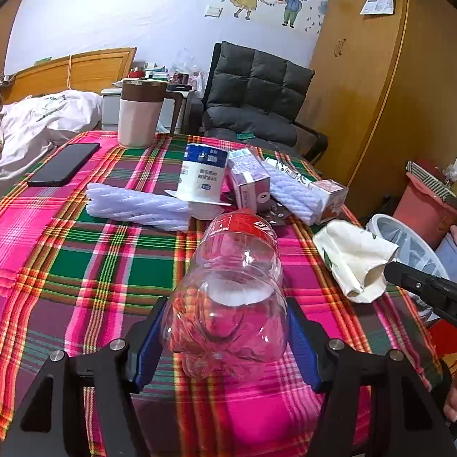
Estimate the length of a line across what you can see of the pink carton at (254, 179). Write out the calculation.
Real size ≈ 4.3 cm
Opposite edges: (229, 184), (269, 177)
Size in the image = √((269 - 229)² + (184 - 177)²) = 41 px
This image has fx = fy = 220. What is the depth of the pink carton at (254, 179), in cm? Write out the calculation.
Depth = focal length · real size / size in the image = 220 · 4.3 / 41 = 23.1 cm
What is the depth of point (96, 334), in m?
0.120
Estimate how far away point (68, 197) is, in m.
0.215
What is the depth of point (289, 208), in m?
0.269
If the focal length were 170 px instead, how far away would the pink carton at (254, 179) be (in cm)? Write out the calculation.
Depth = focal length · real size / size in the image = 170 · 4.3 / 41 = 17.8 cm
